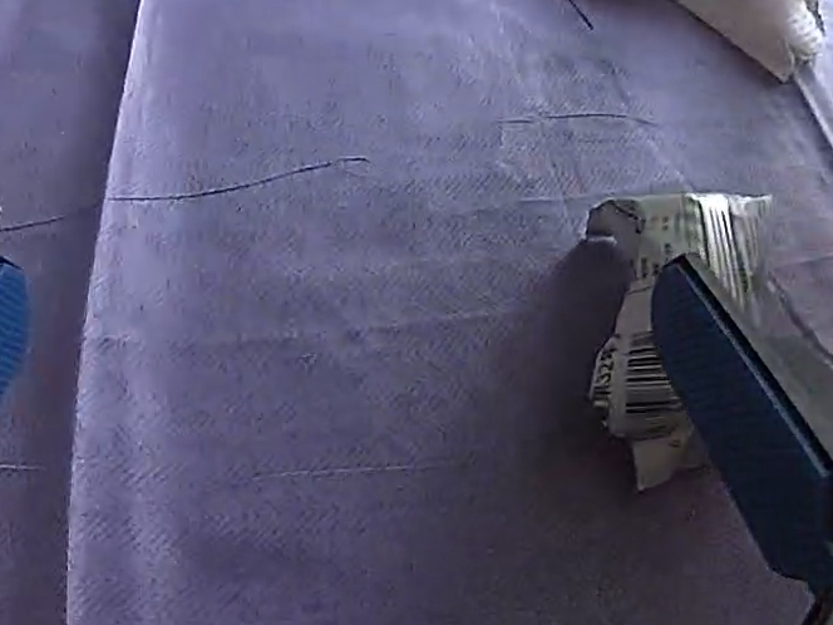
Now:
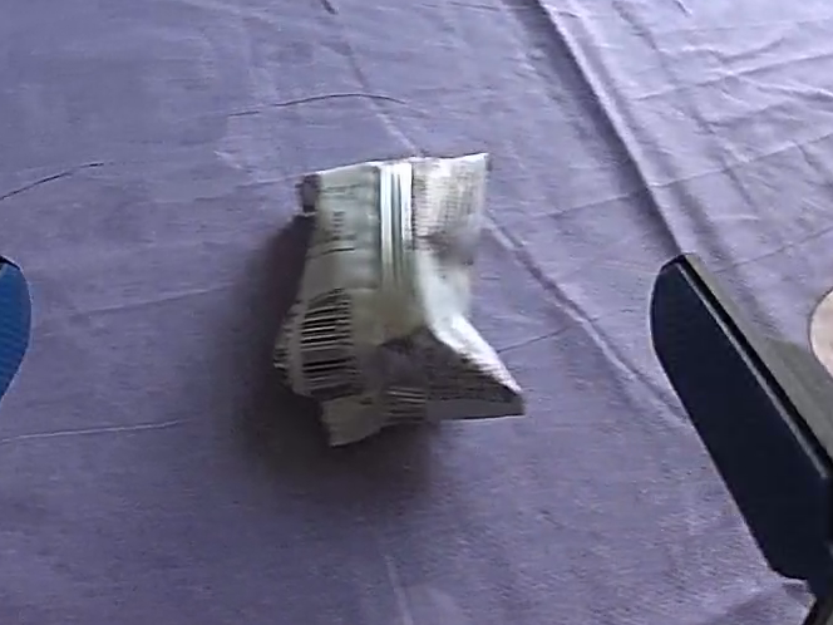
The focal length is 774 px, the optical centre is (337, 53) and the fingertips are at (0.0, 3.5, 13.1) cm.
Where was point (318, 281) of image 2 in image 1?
[640, 317]
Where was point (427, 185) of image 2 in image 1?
[741, 223]
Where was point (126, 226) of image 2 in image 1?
[399, 234]
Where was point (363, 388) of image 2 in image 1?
[674, 430]
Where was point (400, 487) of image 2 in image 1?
[686, 534]
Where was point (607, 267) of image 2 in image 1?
out of view
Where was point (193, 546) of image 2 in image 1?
[476, 598]
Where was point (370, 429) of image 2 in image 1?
[667, 474]
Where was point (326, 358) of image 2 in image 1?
[653, 398]
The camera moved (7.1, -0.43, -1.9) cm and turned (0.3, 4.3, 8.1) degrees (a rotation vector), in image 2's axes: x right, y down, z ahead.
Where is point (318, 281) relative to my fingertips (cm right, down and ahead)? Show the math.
In image 1: (640, 317)
Lens distortion: too large to triangulate
Depth by eye: about 18.6 cm
Right of the camera: about -0.5 cm
Down from the camera: about 5.7 cm
Offset = (right, down, depth) - fingertips = (-0.5, 5.7, 18.6) - (0.0, 3.5, 13.1) = (-0.5, 2.2, 5.5) cm
Between the fingers? no
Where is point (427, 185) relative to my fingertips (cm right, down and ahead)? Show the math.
In image 1: (741, 223)
Lens distortion: too large to triangulate
Depth by eye: about 20.0 cm
Right of the camera = (x - centre x) * depth / focal length = (427 - 337) * 20.0 / 774 = 2.3 cm
Down from the camera = (y - centre y) * depth / focal length = (185 - 53) * 20.0 / 774 = 3.4 cm
Offset = (right, down, depth) - fingertips = (2.3, 3.4, 20.0) - (0.0, 3.5, 13.1) = (2.3, -0.1, 6.9) cm
Between the fingers? no
